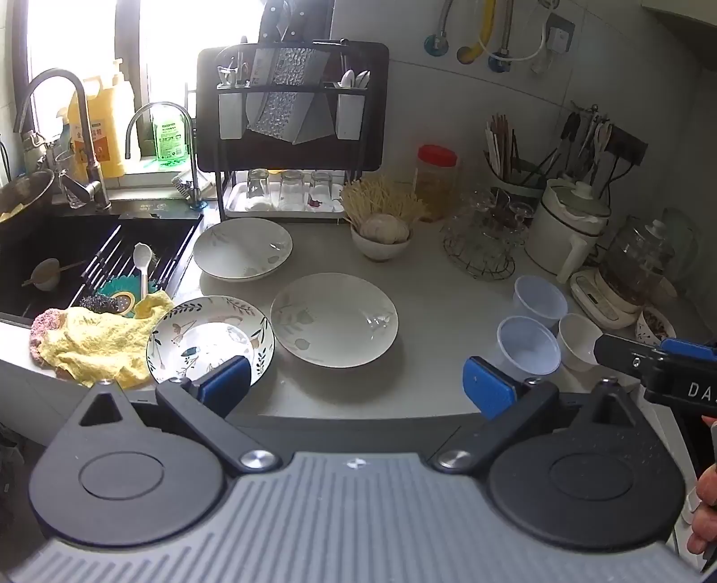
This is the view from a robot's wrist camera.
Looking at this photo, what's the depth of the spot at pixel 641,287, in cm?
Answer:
about 53.6 cm
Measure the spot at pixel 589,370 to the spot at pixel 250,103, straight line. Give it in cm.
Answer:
about 78.3 cm
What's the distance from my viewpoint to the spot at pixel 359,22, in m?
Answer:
about 0.563 m
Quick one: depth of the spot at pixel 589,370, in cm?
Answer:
about 49.0 cm
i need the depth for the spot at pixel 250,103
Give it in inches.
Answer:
about 20.7 in
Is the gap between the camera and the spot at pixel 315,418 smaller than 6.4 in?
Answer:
no
